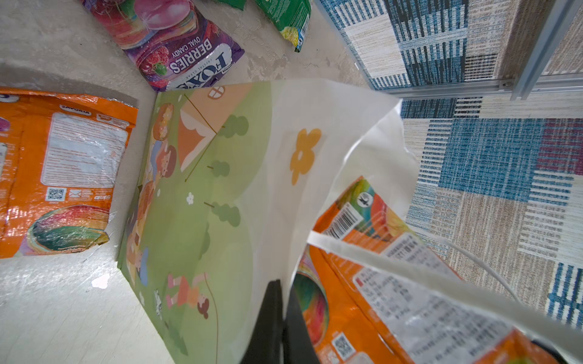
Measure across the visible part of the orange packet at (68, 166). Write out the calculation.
Actual size ~ 14.4 cm
Edge pixels: (68, 94), (68, 252)
Apparent size = 252 - 94 = 158 px
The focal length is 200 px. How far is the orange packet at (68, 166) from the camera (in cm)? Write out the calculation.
Depth = focal length * actual size / apparent size = 200 * 14.4 / 158 = 18.2 cm
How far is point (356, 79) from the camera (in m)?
0.641
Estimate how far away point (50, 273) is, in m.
0.215
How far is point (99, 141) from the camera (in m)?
0.204
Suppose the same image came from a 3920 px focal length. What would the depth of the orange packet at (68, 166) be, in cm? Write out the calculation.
Depth = focal length * actual size / apparent size = 3920 * 14.4 / 158 = 357.3 cm
